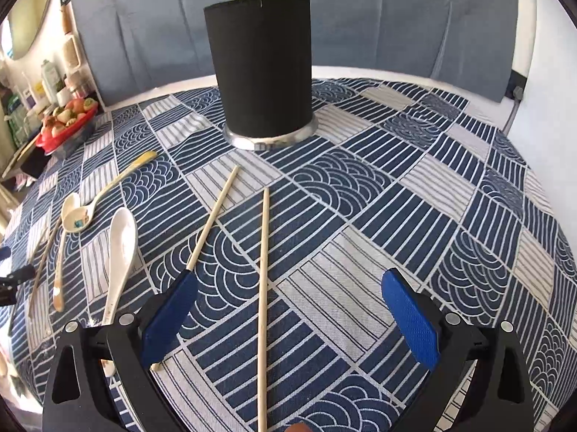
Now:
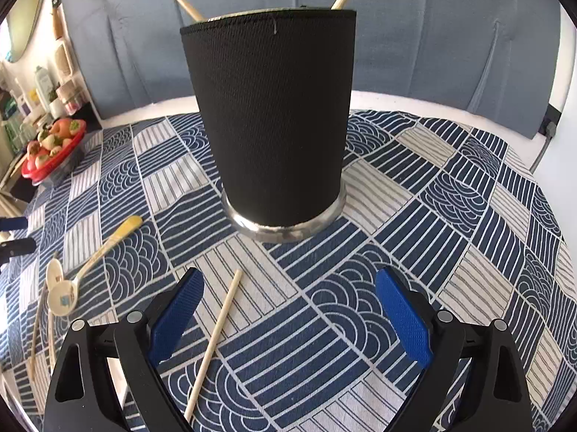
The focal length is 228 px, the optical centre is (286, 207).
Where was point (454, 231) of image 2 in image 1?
[410, 145]
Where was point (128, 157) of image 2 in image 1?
[139, 122]
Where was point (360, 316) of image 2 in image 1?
[333, 188]
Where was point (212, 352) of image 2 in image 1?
[212, 222]
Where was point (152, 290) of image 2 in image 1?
[165, 191]
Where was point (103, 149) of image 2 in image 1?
[114, 123]
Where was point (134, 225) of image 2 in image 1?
[150, 156]
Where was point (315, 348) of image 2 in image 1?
[298, 209]
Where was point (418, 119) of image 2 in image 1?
[381, 82]
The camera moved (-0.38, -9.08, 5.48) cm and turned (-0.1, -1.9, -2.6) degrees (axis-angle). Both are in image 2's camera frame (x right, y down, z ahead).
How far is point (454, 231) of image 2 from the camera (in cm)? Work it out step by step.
Same point in image 1: (410, 145)
Lens distortion: too large to triangulate
Estimated depth ≈ 17.4 cm
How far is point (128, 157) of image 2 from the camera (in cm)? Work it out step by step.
Same point in image 1: (139, 122)
Lens distortion: too large to triangulate
Estimated depth ≈ 28.7 cm
